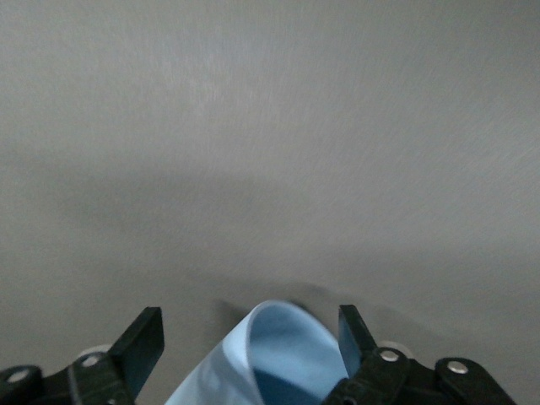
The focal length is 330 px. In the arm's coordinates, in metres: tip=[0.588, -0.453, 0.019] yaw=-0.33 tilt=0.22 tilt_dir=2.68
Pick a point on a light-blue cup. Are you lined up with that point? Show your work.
Light-blue cup: pixel (280, 358)
Going straight down, the gripper lands at: (252, 329)
Gap right in the image ≈ 0.011 m
Gap up in the image ≈ -0.025 m
Image right, in the arm's axes = (cos(yaw), sin(yaw)) = (cos(-0.33), sin(-0.33)) = (0.946, -0.324)
Image up, in the arm's axes = (-sin(yaw), cos(yaw)) = (0.324, 0.946)
Move = gap right * image right + gap up * image up = 0.011 * (0.946, -0.324) + (-0.025) * (0.324, 0.946) = (0.002, -0.027) m
Goal = tip + move = (0.588, -0.453) + (0.002, -0.027) = (0.590, -0.480) m
Length of the move = sqrt(0.002^2 + (-0.027)^2) = 0.027 m
Lined up (within 0.02 m)? 0.027 >= 0.02, so no
